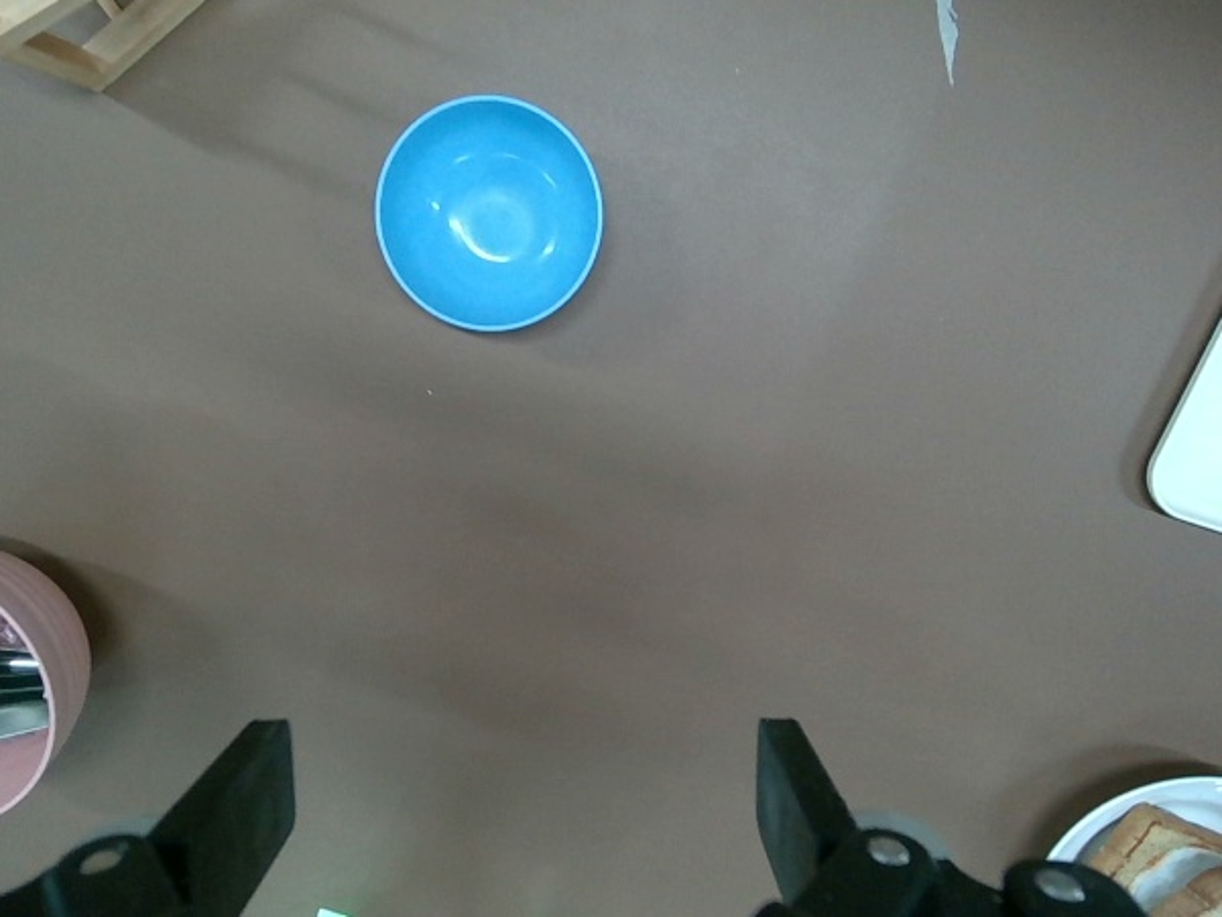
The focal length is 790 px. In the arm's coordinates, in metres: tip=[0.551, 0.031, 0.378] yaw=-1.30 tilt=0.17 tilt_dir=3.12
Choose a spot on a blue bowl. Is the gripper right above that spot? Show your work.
Blue bowl: pixel (486, 186)
Spot straight below the gripper: (589, 389)
Gap right in the picture ~ -0.061 m
Gap up in the picture ~ 0.132 m
Picture right, in the arm's axes = (cos(yaw), sin(yaw)) = (cos(-1.30), sin(-1.30)) = (0.267, -0.964)
Picture up, in the arm's axes = (-sin(yaw), cos(yaw)) = (0.964, 0.267)
Move = gap right * picture right + gap up * picture up = -0.061 * (0.267, -0.964) + 0.132 * (0.964, 0.267) = (0.111, 0.094) m
Goal = tip + move = (0.551, 0.031) + (0.111, 0.094) = (0.662, 0.125) m
Length of the move = sqrt(0.111**2 + 0.094**2) = 0.145 m
Lined up (within 0.02 m)? 0.145 >= 0.02, so no
